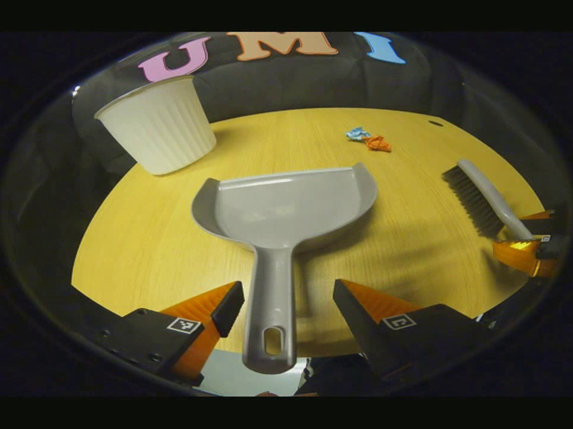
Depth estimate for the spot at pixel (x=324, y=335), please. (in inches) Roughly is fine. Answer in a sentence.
The spot at pixel (x=324, y=335) appears at a camera distance of 5 in.
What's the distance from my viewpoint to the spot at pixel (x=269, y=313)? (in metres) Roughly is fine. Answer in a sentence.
The spot at pixel (x=269, y=313) appears at a camera distance of 0.12 m.
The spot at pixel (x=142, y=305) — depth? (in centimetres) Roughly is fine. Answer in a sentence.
The distance from the camera to the spot at pixel (x=142, y=305) is 16 cm.
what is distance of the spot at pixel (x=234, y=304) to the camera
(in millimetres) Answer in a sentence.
From the lens, the spot at pixel (x=234, y=304) is about 117 mm away.
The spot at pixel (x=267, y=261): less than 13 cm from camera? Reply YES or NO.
NO
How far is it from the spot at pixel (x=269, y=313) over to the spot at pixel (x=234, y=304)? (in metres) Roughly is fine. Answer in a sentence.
The actual distance between the spot at pixel (x=269, y=313) and the spot at pixel (x=234, y=304) is close to 0.03 m.
